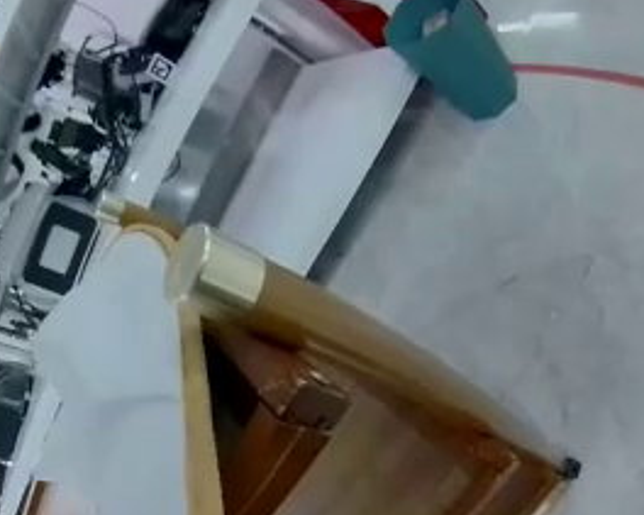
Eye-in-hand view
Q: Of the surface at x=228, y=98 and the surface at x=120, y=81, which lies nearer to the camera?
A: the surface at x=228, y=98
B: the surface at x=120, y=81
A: B
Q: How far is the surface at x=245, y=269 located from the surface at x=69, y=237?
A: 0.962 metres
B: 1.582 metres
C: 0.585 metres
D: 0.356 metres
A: A
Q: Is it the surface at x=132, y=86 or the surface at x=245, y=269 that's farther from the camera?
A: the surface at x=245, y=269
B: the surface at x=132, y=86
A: B
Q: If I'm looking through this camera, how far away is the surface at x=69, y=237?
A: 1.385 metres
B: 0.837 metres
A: B
